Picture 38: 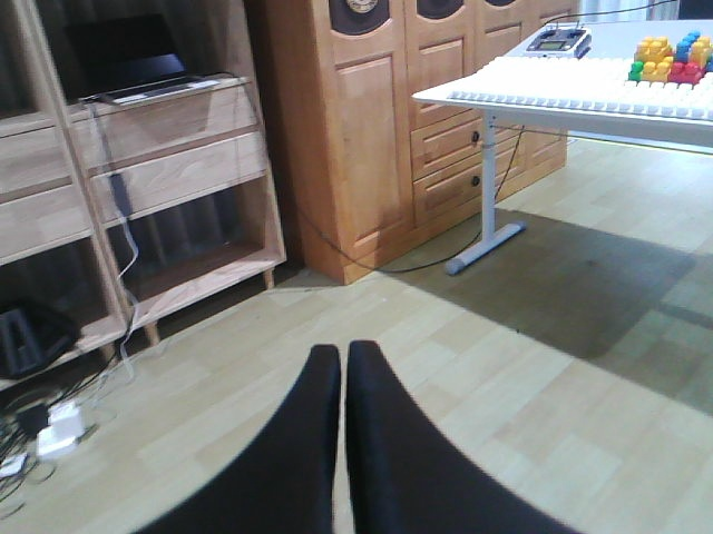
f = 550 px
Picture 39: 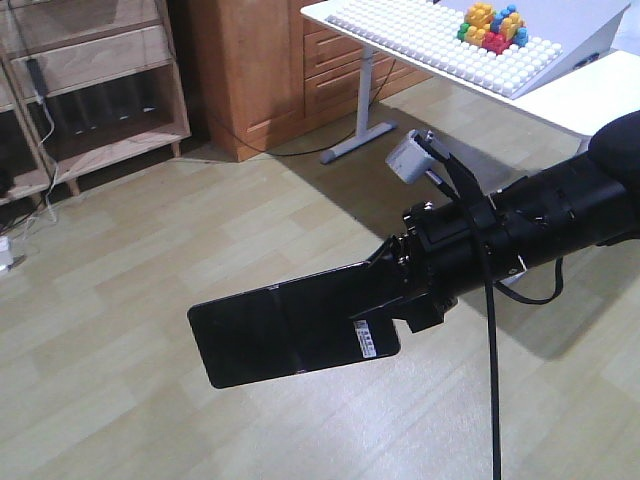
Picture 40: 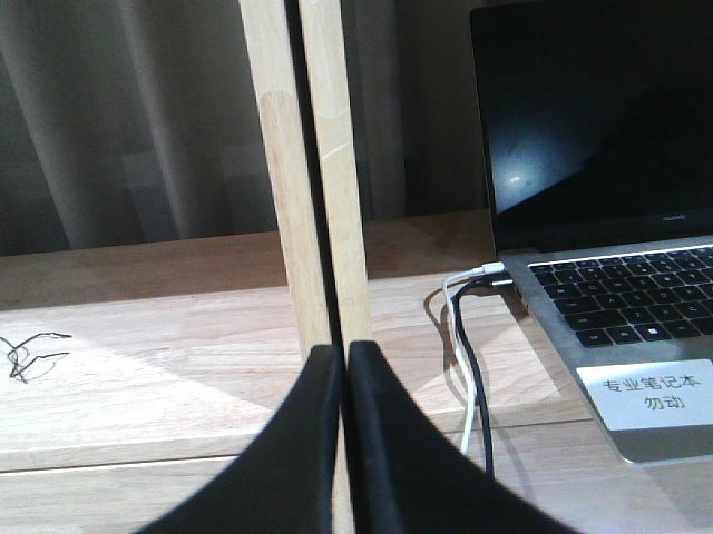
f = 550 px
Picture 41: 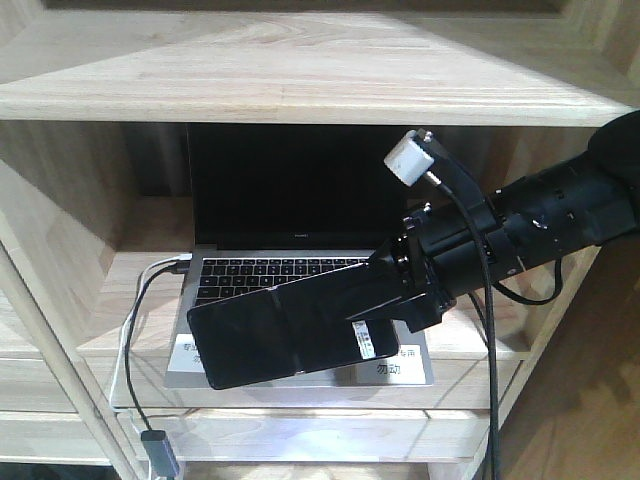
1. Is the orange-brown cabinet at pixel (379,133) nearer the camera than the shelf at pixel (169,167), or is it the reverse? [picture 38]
shelf
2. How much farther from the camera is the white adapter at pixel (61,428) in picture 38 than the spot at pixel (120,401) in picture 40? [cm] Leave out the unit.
106
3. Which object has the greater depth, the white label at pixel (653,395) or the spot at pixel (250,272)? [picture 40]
spot at pixel (250,272)
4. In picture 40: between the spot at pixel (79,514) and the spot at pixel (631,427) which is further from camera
spot at pixel (79,514)
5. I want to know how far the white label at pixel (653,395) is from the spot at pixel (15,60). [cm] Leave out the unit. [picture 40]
66
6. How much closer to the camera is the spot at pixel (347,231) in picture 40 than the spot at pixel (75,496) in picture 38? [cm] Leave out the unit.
100
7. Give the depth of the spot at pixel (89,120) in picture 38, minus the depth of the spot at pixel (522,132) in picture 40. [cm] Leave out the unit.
98
